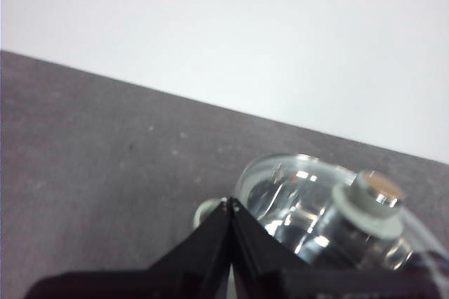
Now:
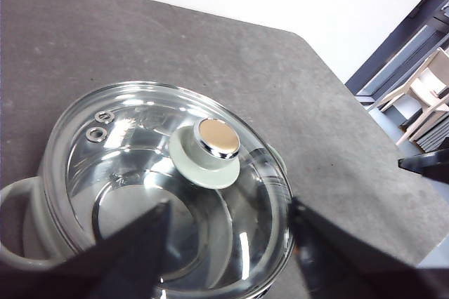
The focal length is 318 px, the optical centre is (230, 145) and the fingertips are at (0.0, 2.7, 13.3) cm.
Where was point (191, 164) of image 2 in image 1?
[356, 209]
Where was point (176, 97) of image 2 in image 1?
[334, 175]
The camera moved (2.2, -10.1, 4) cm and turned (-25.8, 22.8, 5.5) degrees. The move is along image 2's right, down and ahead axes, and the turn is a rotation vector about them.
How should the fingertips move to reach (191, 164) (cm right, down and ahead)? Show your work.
Match in image 1: (356, 209)
Lens distortion: small
Corrected for the turn = (356, 209) rotated by (25.8, -22.8, -5.5) degrees = (221, 56)
Disparity in y = 56 - 164 = -108 px
Pixels from centre = 56 - 145 = -89 px
Depth = (focal length * move down - pixels from centre * move ahead) / disparity = (318 * (-10.1) - (-89) * 4) / (-108) = (-3211.8 - (-356)) / (-108) = -2855.8 / (-108) = 26.4 cm
Right of the camera = (x - centre x) * depth / focal length = (191 - 230) * 26.4 / 318 = -3.2 cm
Down from the camera = (y - centre y) * depth / focal length = (164 - 145) * 26.4 / 318 = 1.6 cm
From the fingertips = (right, down, depth) - fingertips = (-3.2, 1.6, 26.4) - (0.0, 2.7, 13.3) = (-3.2, -1.1, 13.1) cm
Between the fingers? no
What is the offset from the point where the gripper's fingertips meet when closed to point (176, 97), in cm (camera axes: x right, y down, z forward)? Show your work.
Match in image 1: (334, 175)
Lens distortion: small
Corrected for the turn = (334, 175) rotated by (25.8, -22.8, -5.5) degrees = (200, 23)
Disparity in y = 23 - 97 = -74 px
Pixels from centre = 23 - 145 = -122 px
Depth = (focal length * move down - pixels from centre * move ahead) / disparity = (318 * (-10.1) - (-122) * 4) / (-74) = (-3211.8 - (-488)) / (-74) = -2723.8 / (-74) = 36.8 cm
Right of the camera = (x - centre x) * depth / focal length = (176 - 230) * 36.8 / 318 = -6.2 cm
Down from the camera = (y - centre y) * depth / focal length = (97 - 145) * 36.8 / 318 = -5.6 cm
From the fingertips = (right, down, depth) - fingertips = (-6.2, -5.6, 36.8) - (0.0, 2.7, 13.3) = (-6.2, -8.3, 23.5) cm
Between the fingers? no
